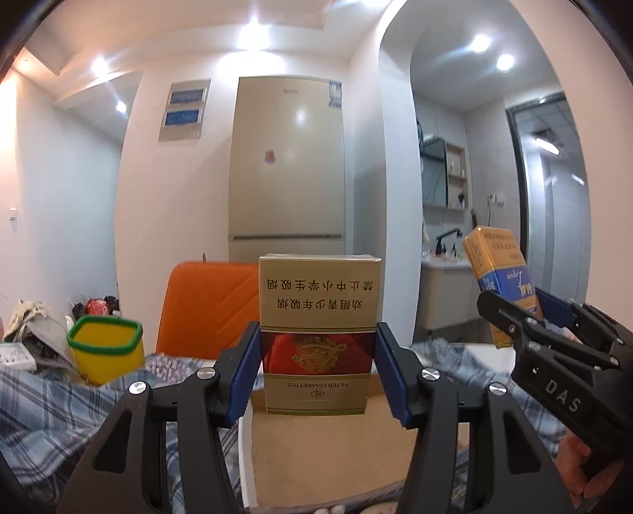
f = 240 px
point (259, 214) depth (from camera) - 3 feet.
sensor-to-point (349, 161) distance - 5 feet.
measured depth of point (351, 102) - 5 feet.
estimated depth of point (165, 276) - 5 feet.
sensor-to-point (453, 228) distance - 6 feet.
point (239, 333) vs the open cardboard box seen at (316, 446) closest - The open cardboard box seen at (316, 446).
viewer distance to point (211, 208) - 5 feet.
